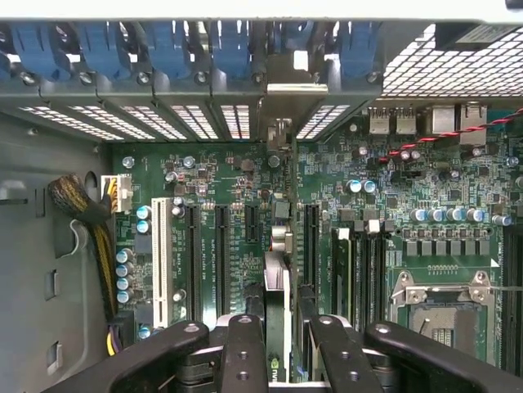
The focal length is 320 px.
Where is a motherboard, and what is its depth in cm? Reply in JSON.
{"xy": [395, 241], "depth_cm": 22.7}
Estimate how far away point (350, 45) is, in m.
0.10
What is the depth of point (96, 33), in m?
0.10
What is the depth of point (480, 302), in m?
0.23
